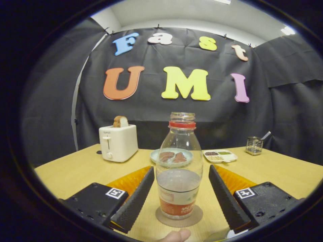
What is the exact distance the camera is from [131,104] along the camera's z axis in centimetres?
71.0

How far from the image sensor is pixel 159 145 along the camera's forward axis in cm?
69.9

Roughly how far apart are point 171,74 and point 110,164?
73.3 cm

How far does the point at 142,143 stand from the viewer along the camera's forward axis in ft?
2.305

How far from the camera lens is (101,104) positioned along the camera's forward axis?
71.2 cm

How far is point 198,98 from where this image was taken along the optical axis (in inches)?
27.44

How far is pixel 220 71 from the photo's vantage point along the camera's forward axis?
70.2 cm

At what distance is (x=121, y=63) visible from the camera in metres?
0.724

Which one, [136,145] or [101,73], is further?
[101,73]

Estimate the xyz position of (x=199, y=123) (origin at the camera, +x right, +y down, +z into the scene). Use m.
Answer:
(0.252, 0.019, 0.689)

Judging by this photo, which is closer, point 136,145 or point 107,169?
point 107,169

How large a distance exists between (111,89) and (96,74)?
0.857 feet

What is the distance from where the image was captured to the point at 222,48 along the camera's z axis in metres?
0.707

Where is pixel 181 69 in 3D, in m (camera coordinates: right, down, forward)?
(0.127, -0.440, 0.714)

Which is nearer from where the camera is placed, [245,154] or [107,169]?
[107,169]

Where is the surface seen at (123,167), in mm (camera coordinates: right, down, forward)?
(-166, 215, 396)

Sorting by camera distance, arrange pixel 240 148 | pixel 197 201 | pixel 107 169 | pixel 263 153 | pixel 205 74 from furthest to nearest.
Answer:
pixel 205 74 > pixel 240 148 > pixel 263 153 > pixel 107 169 > pixel 197 201

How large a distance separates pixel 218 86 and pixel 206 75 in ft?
0.436

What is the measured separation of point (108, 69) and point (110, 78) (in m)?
0.118

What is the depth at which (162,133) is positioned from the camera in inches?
27.50

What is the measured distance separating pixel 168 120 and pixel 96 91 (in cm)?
62.6

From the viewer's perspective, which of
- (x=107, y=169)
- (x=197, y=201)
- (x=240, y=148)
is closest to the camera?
(x=197, y=201)

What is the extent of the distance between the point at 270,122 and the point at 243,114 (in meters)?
0.421
